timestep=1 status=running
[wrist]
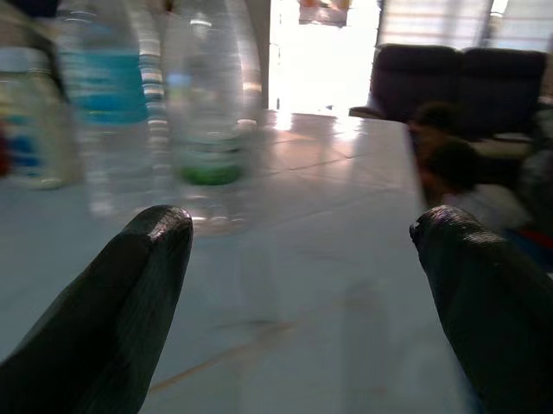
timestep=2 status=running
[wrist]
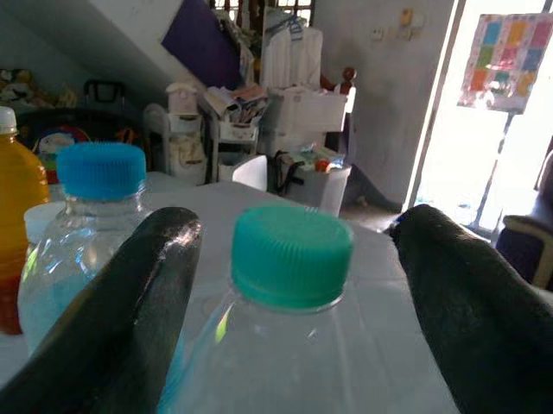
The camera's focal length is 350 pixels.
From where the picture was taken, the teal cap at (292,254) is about 7.9 centimetres away.
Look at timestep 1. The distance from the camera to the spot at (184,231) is 9.2 centimetres.
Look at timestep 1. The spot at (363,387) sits 17.9 centimetres from the camera.
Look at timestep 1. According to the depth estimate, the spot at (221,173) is 27.5 centimetres from the camera.
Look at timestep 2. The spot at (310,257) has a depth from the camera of 7.9 centimetres.
